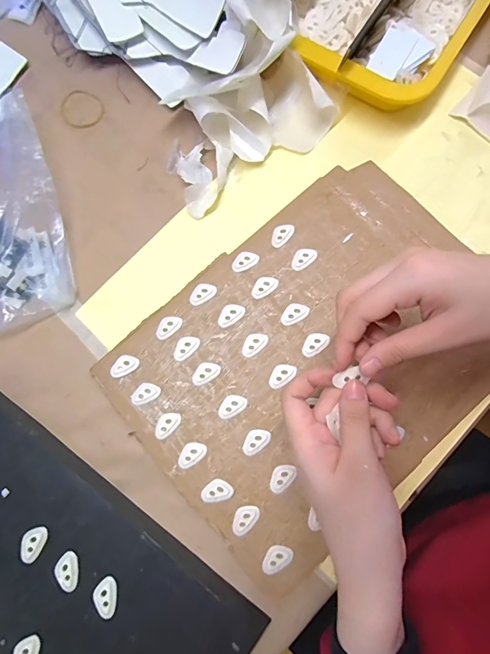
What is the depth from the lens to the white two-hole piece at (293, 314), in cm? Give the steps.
Opposite edges: (281, 323), (309, 307)
Actual span across the view ≈ 2.8 cm
Span in the image = √((309 - 281)² + (323 - 307)²) = 32 px
Focal length ≈ 390 px
Distance = focal length × actual span / span in the image = 390 × 2.8 / 32 = 34.1 cm
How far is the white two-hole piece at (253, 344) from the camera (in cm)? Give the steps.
Opposite edges: (266, 335), (244, 357)
Actual span across the view ≈ 2.7 cm
Span in the image = √((266 - 244)² + (357 - 335)²) = 31 px
Distance = focal length × actual span / span in the image = 390 × 2.7 / 31 = 34.0 cm
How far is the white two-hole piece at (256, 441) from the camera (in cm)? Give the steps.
Opposite edges: (267, 431), (244, 454)
Actual span across the view ≈ 2.7 cm
Span in the image = √((267 - 244)² + (454 - 431)²) = 33 px
Distance = focal length × actual span / span in the image = 390 × 2.7 / 33 = 31.9 cm
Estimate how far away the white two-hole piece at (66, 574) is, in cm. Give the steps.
Opposite edges: (67, 551), (67, 593)
Actual span across the view ≈ 3.1 cm
Span in the image = 593 - 551 = 42 px
Distance = focal length × actual span / span in the image = 390 × 3.1 / 42 = 28.8 cm
